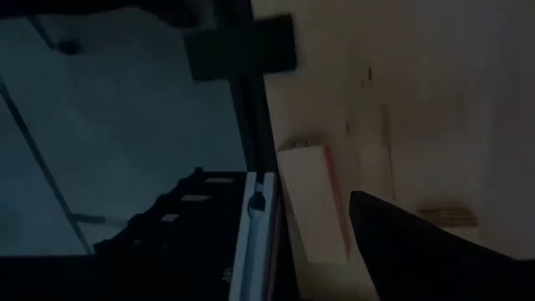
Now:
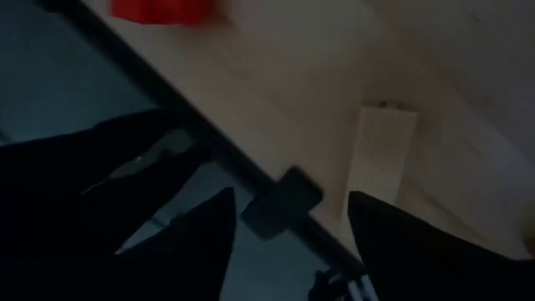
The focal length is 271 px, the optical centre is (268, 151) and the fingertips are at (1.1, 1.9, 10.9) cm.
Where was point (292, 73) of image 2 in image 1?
out of view
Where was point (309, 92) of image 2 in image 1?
out of view
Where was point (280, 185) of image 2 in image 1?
[257, 23]
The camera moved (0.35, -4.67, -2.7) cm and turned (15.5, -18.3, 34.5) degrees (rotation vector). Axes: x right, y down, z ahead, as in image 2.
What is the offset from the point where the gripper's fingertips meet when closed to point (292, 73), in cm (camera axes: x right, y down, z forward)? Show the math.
Match in image 1: out of view, so can't triangulate
Estimated depth ~ 14.0 cm
Right of the camera = (x - centre x) * depth / focal length = (292 - 268) * 14.0 / 271 = 1.2 cm
Down from the camera = (y - centre y) * depth / focal length = (73 - 151) * 14.0 / 271 = -4.0 cm
Offset = (right, down, depth) - fingertips = (1.2, -4.0, 14.0) - (1.1, 1.9, 10.9) = (0.1, -5.9, 3.1) cm
Between the fingers? no
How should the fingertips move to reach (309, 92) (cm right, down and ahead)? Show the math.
Match in image 1: out of view, so can't triangulate
Estimated depth ~ 14.1 cm
Right of the camera = (x - centre x) * depth / focal length = (309 - 268) * 14.1 / 271 = 2.1 cm
Down from the camera = (y - centre y) * depth / focal length = (92 - 151) * 14.1 / 271 = -3.1 cm
Offset = (right, down, depth) - fingertips = (2.1, -3.1, 14.1) - (1.1, 1.9, 10.9) = (1.0, -5.0, 3.2) cm
Between the fingers? no
